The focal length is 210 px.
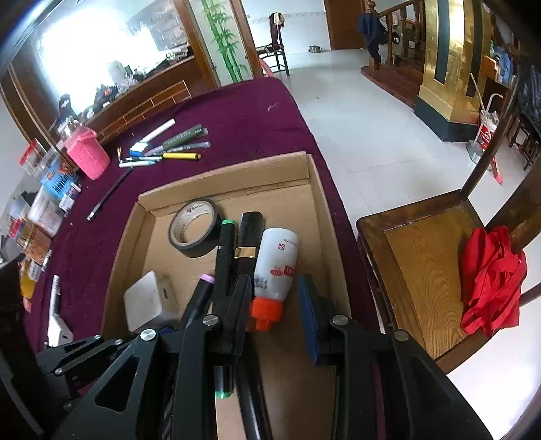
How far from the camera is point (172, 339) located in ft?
0.222

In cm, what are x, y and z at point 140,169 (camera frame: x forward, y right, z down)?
(33.0, -25.3, -11.4)

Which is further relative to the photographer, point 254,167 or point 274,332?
point 254,167

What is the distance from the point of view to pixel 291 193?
0.657 ft

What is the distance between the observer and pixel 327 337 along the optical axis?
0.231ft

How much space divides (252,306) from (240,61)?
1.293 meters

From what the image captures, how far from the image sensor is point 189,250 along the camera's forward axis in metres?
0.180

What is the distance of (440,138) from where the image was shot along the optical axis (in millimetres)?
1226

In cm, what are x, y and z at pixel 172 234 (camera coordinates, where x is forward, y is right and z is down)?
(19.0, -9.8, 0.6)

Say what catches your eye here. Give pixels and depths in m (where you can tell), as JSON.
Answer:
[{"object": "red cloth", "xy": [490, 277]}, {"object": "white glue bottle", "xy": [276, 257], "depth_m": 0.137}]

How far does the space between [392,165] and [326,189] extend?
128.0 centimetres

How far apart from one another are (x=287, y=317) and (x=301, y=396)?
0.062 metres

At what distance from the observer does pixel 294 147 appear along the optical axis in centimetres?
25.3

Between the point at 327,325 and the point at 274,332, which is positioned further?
the point at 274,332

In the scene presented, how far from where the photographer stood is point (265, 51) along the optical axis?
2.179 meters

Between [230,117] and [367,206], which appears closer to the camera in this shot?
[230,117]

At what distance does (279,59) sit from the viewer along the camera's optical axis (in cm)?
241.6

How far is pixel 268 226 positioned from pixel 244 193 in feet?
0.153
